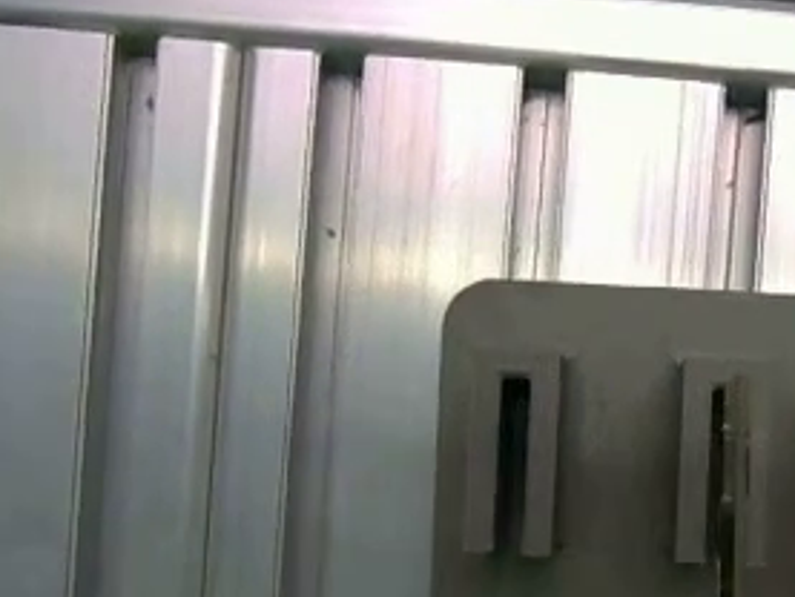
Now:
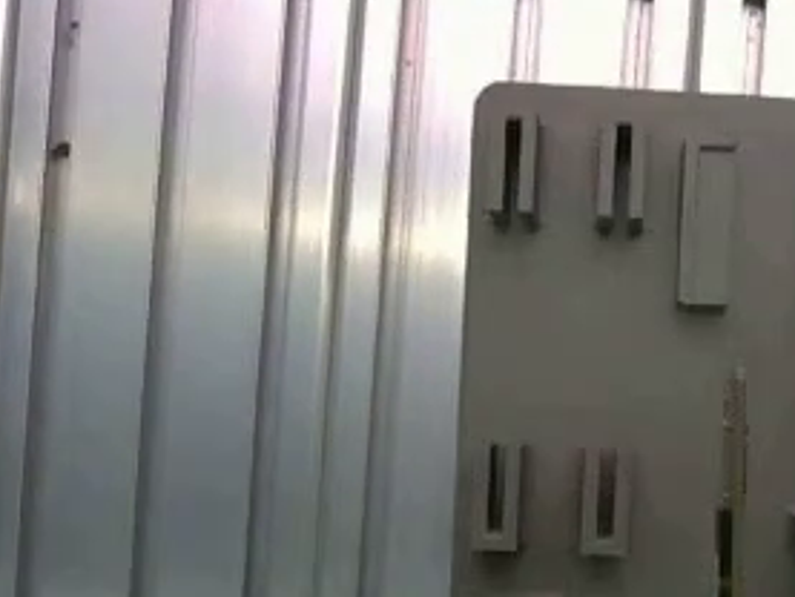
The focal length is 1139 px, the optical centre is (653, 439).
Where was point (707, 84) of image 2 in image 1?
out of view
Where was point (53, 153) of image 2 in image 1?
out of view
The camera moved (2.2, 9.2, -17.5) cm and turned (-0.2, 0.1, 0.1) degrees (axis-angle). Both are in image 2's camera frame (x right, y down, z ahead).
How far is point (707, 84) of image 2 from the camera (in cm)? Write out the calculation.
In image 1: out of view, so can't triangulate
Depth by eye ≈ 39.8 cm
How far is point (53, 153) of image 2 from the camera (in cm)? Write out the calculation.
In image 1: out of view, so can't triangulate
Depth by eye ≈ 39.6 cm
